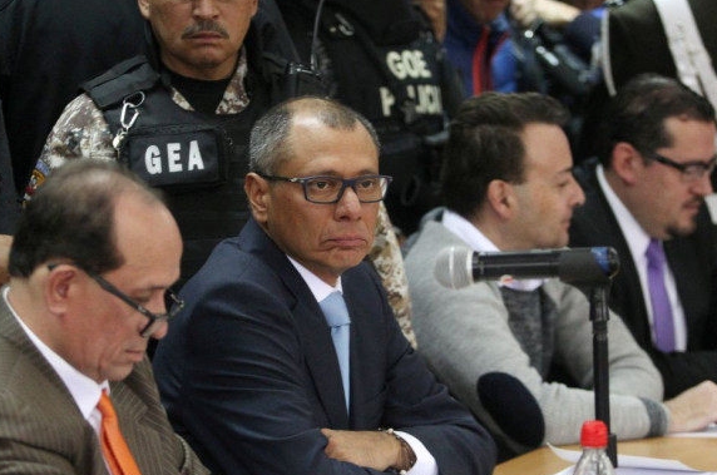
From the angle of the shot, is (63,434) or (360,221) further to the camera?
(360,221)

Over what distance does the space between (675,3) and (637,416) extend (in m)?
2.12

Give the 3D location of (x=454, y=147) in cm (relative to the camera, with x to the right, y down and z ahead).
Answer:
(27, -25, 861)

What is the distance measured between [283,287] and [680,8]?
11.1 ft

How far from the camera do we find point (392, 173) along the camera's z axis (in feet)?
29.0

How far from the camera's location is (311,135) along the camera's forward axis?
21.4 ft

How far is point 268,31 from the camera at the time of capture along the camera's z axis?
771 cm

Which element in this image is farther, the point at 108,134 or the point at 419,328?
the point at 419,328

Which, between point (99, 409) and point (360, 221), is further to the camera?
point (360, 221)

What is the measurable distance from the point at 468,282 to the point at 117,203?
1022 millimetres

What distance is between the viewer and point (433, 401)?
682cm

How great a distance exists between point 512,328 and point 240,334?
7.03 ft

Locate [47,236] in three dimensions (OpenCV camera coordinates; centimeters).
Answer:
(-49, 0, 488)

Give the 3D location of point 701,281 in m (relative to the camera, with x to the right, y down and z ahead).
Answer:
(1.07, 0.14, 9.70)

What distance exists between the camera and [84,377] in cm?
500

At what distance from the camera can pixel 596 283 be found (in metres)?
5.70

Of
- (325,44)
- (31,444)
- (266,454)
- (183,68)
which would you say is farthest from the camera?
(325,44)

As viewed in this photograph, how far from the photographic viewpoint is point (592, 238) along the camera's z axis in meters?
9.26

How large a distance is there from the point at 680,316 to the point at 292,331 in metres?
3.45

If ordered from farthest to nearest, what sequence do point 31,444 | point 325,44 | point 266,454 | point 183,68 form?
point 325,44
point 183,68
point 266,454
point 31,444

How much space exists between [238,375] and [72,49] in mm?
1487

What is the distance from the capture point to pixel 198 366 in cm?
616

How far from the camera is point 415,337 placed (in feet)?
26.5
